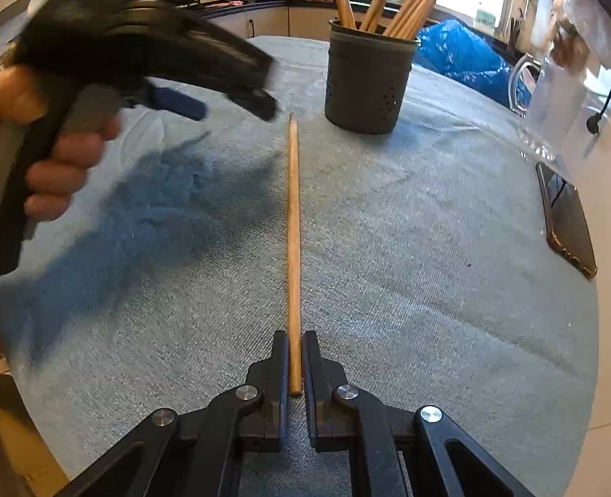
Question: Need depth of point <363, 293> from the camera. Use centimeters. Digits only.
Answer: 14.4

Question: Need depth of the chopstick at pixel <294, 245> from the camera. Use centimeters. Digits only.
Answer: 15.8

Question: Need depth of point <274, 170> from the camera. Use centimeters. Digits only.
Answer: 20.0

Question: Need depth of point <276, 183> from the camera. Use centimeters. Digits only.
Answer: 19.2

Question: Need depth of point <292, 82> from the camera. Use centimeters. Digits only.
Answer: 31.0

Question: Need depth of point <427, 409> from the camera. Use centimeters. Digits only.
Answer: 6.3

